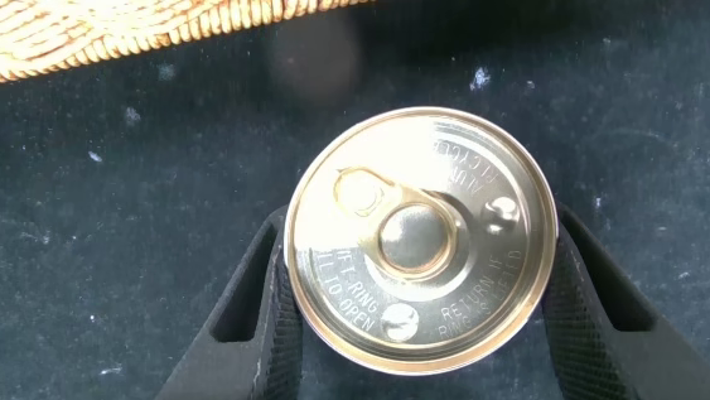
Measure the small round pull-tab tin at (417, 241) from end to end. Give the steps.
Real size ≈ 6.7 cm
Endpoints: (285, 241), (555, 241)
Size in the image = 555 - 285 = 270 px
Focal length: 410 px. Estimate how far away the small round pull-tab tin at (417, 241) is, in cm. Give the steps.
Distance = focal length × real size / size in the image = 410 × 6.7 / 270 = 10.2 cm
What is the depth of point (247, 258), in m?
0.101
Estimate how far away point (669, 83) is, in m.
0.128
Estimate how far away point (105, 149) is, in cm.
11.7
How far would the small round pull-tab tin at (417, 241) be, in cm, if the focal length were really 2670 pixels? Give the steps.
Distance = focal length × real size / size in the image = 2670 × 6.7 / 270 = 66.3 cm
